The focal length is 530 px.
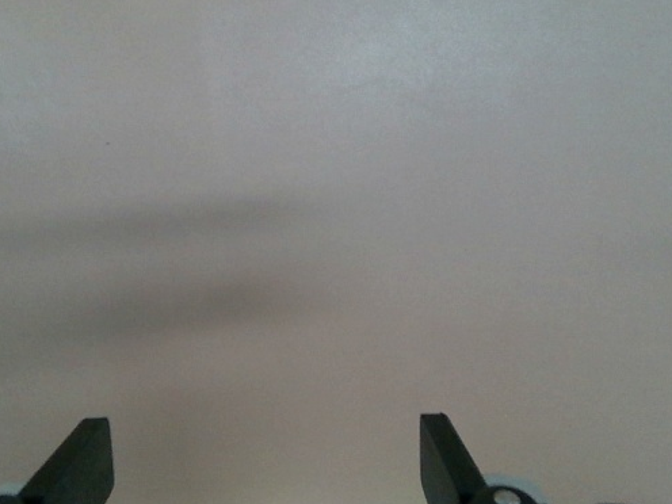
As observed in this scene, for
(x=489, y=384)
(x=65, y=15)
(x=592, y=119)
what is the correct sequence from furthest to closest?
(x=489, y=384) > (x=592, y=119) > (x=65, y=15)

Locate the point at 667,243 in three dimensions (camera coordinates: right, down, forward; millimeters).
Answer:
(351, -10, 576)

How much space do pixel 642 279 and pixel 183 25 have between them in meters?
0.551

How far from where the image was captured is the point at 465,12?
1.665ft

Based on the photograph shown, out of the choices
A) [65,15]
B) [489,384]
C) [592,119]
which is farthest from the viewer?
[489,384]

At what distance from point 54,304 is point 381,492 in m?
0.439

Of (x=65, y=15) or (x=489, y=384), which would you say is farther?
(x=489, y=384)

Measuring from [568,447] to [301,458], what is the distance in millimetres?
312

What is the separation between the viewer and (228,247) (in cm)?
55.8

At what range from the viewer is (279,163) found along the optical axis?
0.537m

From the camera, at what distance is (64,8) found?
1.604 feet

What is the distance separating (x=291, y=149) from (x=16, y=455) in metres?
0.493

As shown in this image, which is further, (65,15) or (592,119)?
(592,119)

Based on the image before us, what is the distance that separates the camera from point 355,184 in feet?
1.793

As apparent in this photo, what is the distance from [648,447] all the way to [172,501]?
22.31 inches

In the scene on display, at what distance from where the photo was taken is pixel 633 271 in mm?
583

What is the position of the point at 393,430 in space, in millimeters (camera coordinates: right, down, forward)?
(66, 206, 621)

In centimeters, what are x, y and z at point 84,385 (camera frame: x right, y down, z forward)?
(-29.1, 15.4, 59.2)

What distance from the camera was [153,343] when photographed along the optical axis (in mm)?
583

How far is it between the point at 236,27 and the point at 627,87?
1.294 feet

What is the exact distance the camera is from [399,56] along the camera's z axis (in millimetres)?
515

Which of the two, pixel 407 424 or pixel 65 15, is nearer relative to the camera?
pixel 65 15

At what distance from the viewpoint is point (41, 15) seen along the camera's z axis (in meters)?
0.489
